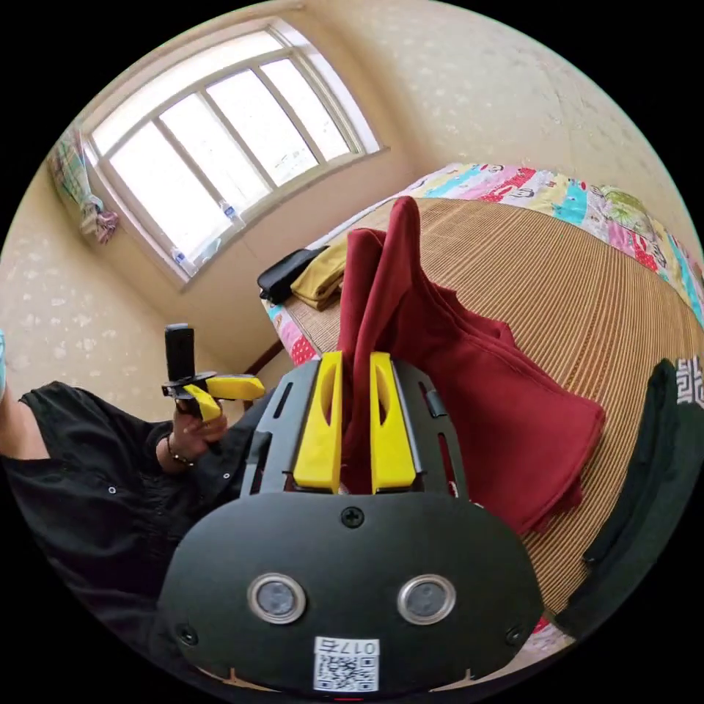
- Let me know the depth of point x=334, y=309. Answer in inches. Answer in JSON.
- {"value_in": 24.3}
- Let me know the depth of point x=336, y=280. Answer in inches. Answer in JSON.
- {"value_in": 24.4}
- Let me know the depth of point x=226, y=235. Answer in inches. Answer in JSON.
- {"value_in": 55.6}
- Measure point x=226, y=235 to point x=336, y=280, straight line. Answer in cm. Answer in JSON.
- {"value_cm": 154.5}
